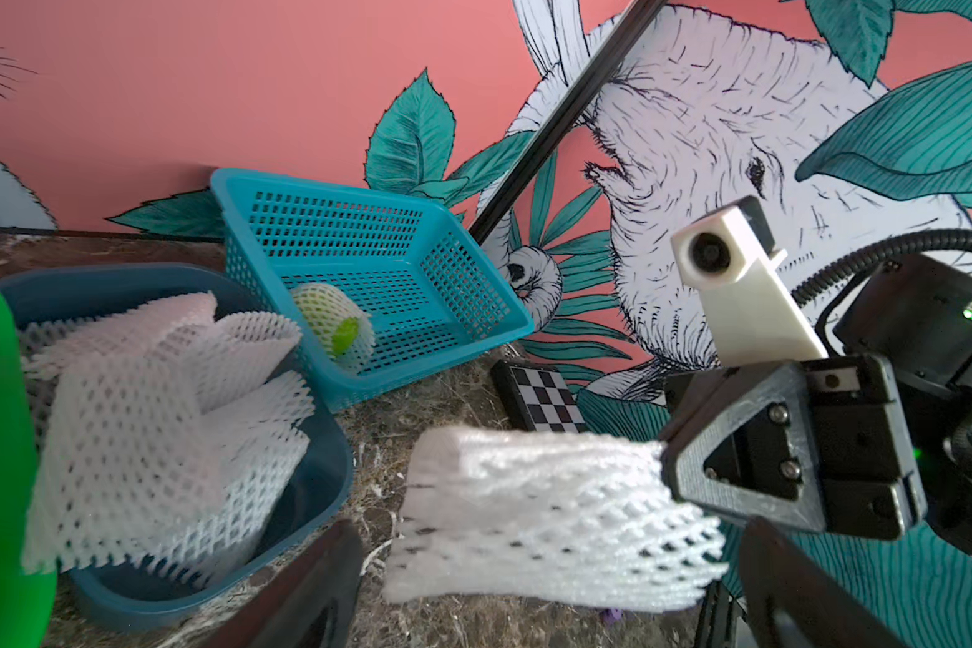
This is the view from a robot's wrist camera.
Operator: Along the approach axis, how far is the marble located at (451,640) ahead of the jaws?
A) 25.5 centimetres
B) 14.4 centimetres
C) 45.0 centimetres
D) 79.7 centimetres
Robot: B)
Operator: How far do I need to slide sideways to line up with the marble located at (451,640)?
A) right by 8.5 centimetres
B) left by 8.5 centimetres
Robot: B)
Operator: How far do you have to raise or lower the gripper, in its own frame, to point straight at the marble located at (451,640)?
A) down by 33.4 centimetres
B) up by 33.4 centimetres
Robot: A)
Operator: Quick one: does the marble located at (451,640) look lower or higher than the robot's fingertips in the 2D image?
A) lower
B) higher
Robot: A)
